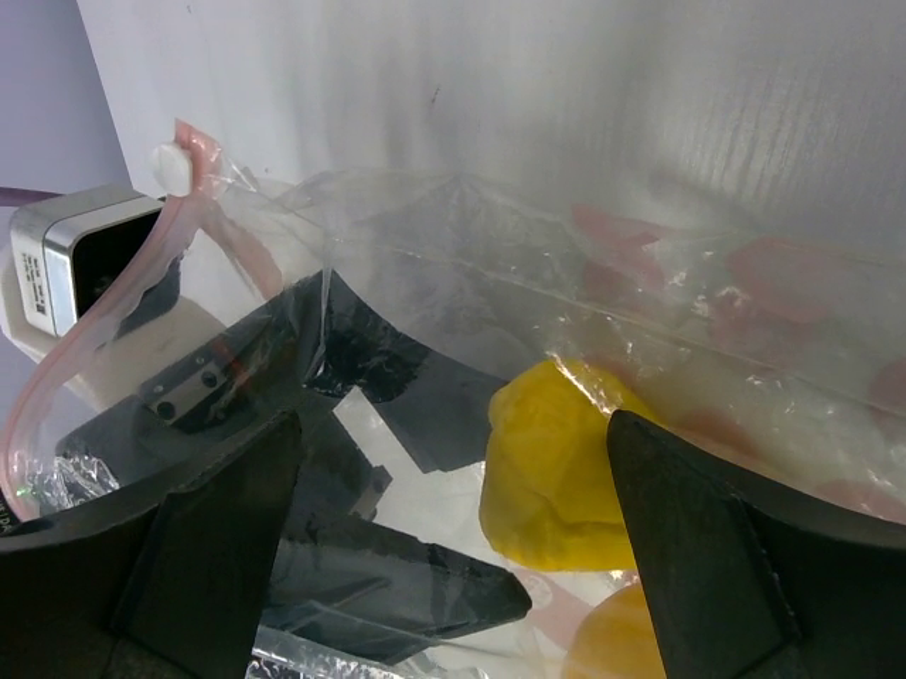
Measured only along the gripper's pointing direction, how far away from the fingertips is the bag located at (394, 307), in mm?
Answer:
107 mm
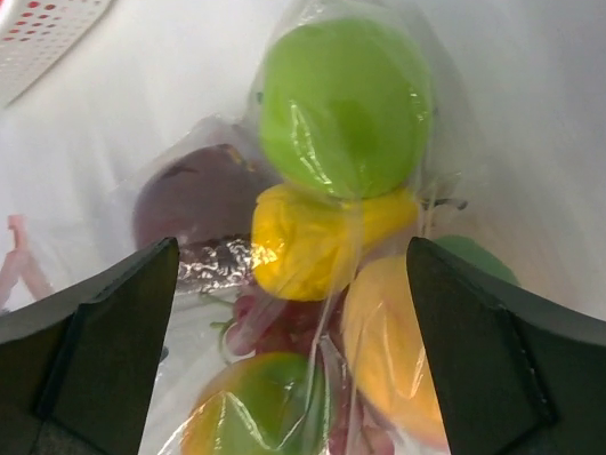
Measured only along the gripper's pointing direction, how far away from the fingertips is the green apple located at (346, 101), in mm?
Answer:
56 mm
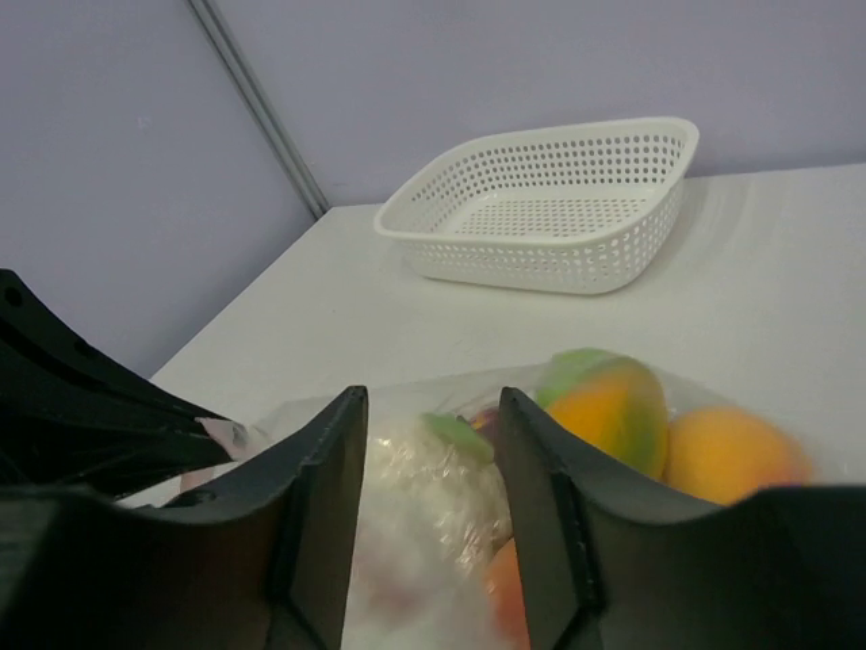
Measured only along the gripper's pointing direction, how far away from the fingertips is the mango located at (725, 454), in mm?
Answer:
50 mm
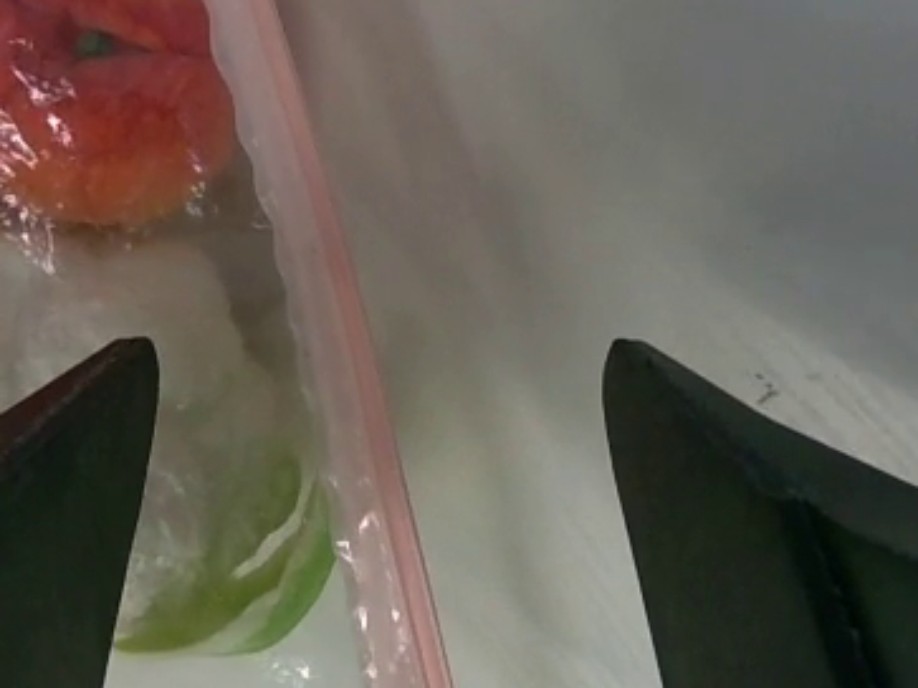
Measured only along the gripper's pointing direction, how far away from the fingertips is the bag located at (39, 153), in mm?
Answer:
42 mm
